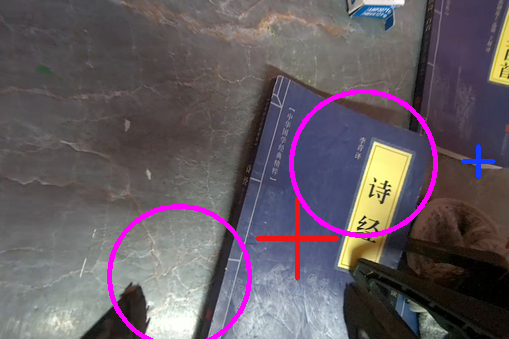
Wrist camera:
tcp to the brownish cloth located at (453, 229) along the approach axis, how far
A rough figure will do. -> About 11 centimeters
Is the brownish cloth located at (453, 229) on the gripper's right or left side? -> Right
